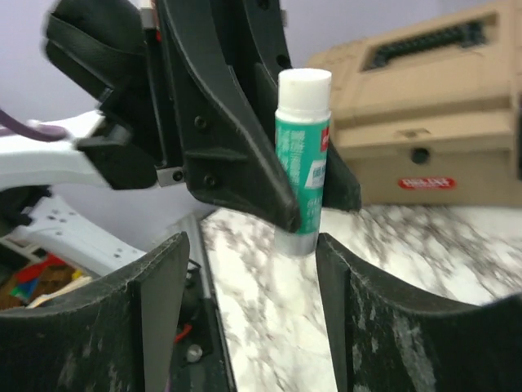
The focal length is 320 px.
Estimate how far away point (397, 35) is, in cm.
48.8
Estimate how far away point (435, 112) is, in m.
0.377
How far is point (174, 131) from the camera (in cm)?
17.6
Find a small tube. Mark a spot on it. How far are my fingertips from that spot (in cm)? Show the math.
Where the fingertips would meet: pixel (250, 240), depth ≈ 14.9 cm
Small tube: pixel (303, 113), depth ≈ 10.6 cm
Forward = object depth - fingertip depth = 10.6 - 14.9 = -4.3 cm
Right of the fingertips ≈ 1.9 cm
Down from the fingertips ≈ -4.7 cm
Distance = √(forward² + right² + down²) = √((-4.3)² + 1.9² + (-4.7)²) = 6.6 cm
